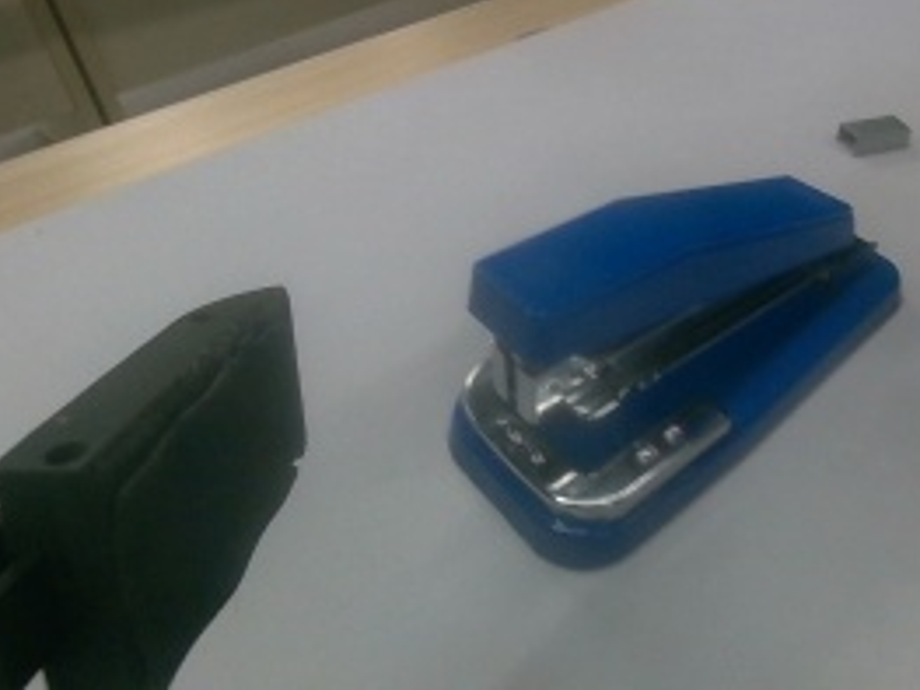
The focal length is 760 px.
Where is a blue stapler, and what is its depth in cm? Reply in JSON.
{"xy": [673, 313], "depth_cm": 16.6}
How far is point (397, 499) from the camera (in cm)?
18.0
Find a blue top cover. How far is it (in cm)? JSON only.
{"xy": [648, 260], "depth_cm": 15.7}
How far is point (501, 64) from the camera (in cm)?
35.8
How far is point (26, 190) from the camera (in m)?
0.324
